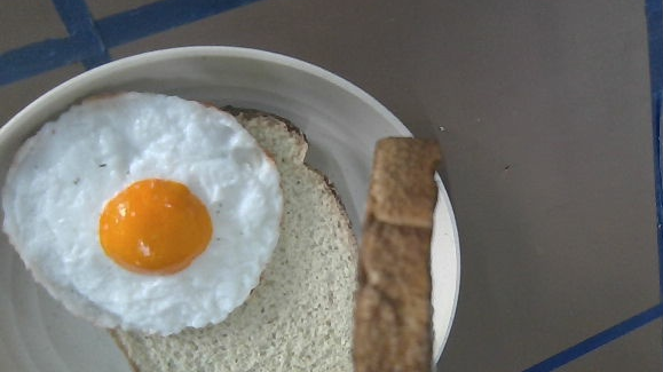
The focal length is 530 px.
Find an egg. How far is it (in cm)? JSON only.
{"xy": [143, 197], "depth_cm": 17.8}
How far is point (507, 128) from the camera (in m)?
0.25
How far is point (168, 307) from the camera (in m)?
0.20
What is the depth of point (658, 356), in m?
0.34
